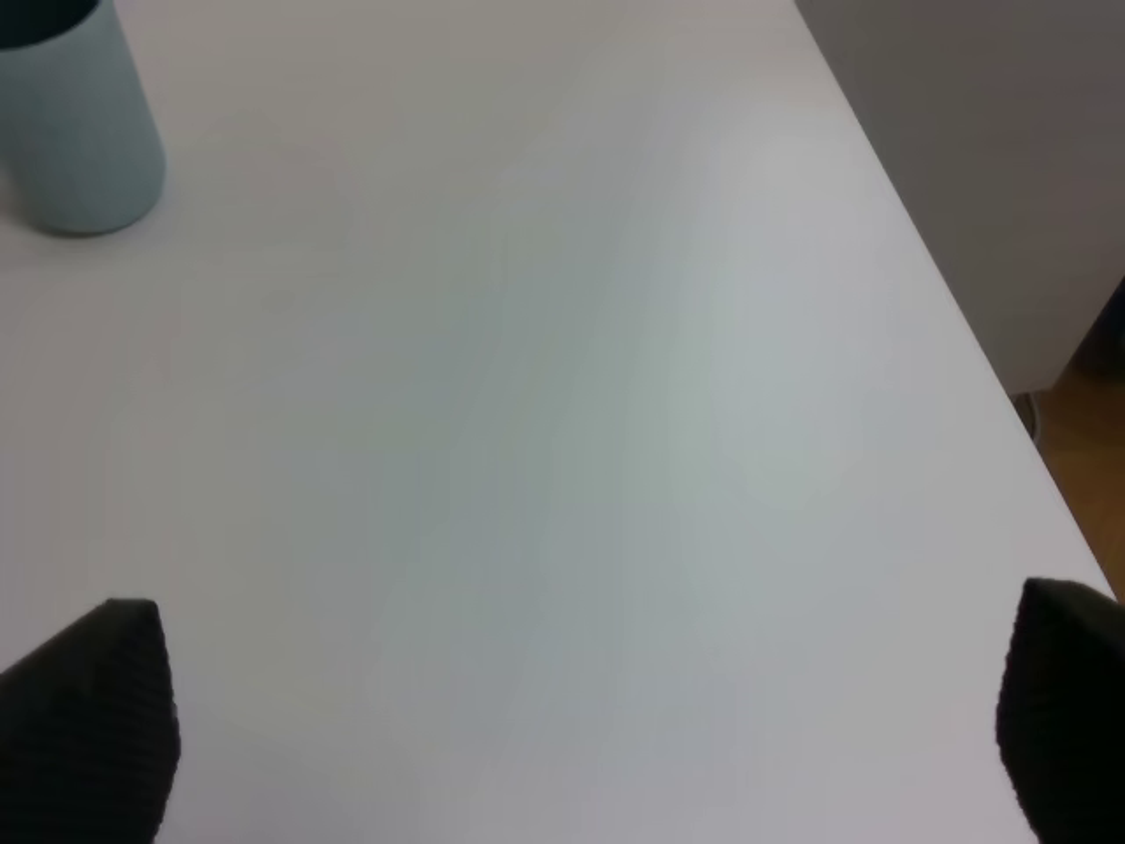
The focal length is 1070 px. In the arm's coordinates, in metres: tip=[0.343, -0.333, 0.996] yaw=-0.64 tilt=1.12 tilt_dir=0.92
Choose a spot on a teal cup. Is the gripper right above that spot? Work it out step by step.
Teal cup: at (71, 123)
Where the gripper would land: below the picture
Gap right in the picture ≈ -0.180 m
Gap up in the picture ≈ 0.309 m
Picture right, in the arm's axes = (cos(yaw), sin(yaw)) = (cos(-0.64), sin(-0.64)) = (0.802, -0.597)
Picture up, in the arm's axes = (-sin(yaw), cos(yaw)) = (0.597, 0.802)
Move = gap right × picture right + gap up × picture up = -0.180 × (0.802, -0.597) + 0.309 × (0.597, 0.802) = (0.040, 0.355) m
Target = tip + move = (0.343, -0.333) + (0.040, 0.355) = (0.383, 0.022) m
Distance to move = √(0.040² + 0.355²) = 0.357 m
Lined up (within 0.02 m)? 0.357 ≥ 0.02, so no
